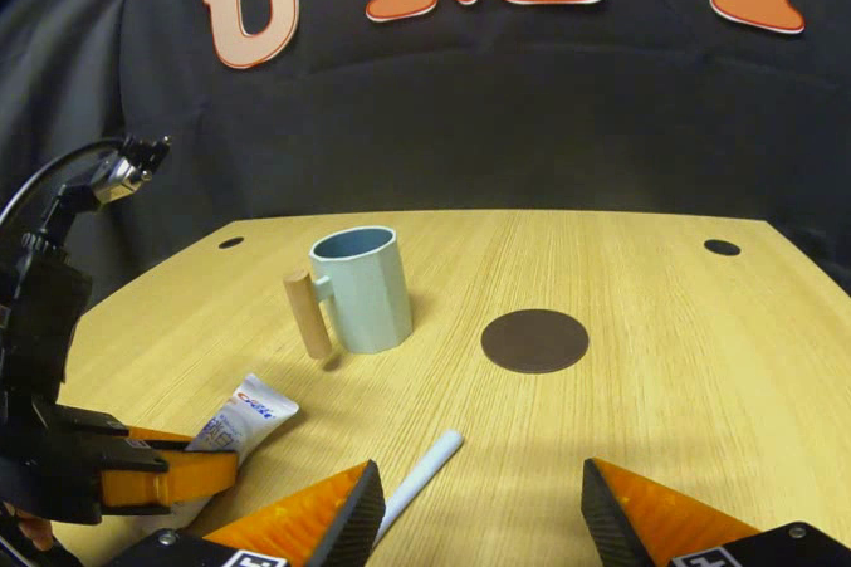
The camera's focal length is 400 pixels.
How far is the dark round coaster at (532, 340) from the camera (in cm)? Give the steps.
Actual size ≈ 9.0 cm
Edge pixels: (482, 341), (587, 341)
Apparent size = 587 - 482 = 105 px
Distance = focal length · actual size / apparent size = 400 · 9.0 / 105 = 34.3 cm
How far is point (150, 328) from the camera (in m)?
0.408
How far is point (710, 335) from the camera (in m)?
0.317
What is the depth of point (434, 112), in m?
0.578
